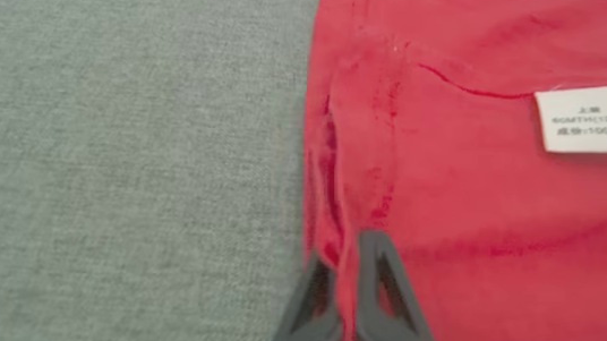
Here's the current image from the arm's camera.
distance from camera to the point at x=298, y=109:
6.7 inches
more distant of the point at x=199, y=76 / the point at x=227, y=338:
The point at x=199, y=76
range to the point at x=99, y=321:
4.6 inches
